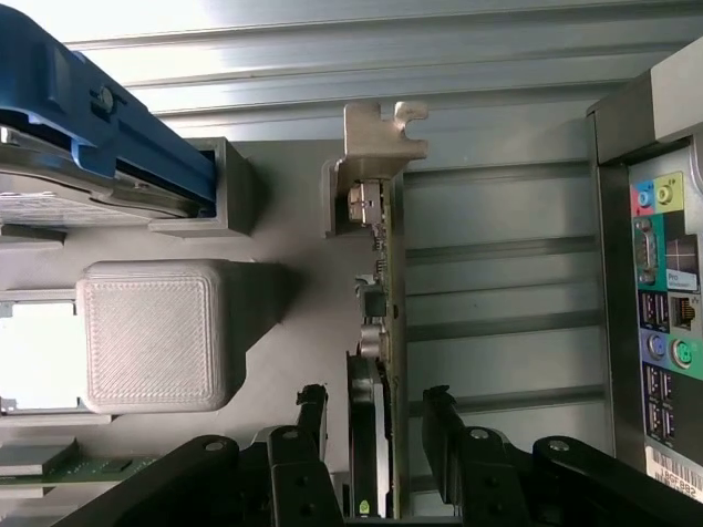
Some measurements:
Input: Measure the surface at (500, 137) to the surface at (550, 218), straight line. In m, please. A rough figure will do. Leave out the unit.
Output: 0.05
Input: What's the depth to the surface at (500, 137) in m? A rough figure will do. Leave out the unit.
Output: 0.23
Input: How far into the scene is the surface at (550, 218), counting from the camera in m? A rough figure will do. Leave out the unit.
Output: 0.23
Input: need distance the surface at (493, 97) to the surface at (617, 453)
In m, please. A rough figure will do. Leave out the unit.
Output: 0.19
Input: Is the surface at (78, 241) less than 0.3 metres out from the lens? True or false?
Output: true
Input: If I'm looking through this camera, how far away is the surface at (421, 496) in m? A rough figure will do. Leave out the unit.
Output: 0.23
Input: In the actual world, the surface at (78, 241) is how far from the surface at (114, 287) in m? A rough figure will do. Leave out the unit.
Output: 0.17
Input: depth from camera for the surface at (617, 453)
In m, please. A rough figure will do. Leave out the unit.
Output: 0.21
